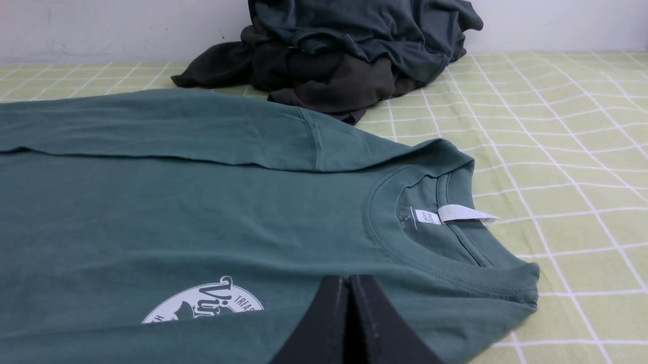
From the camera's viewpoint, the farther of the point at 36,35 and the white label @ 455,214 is the point at 36,35.
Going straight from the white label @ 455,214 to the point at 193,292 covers 0.214 m.
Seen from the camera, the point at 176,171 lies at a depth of 0.446 m.
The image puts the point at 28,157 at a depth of 0.466 m.
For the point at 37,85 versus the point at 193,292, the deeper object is the point at 37,85.
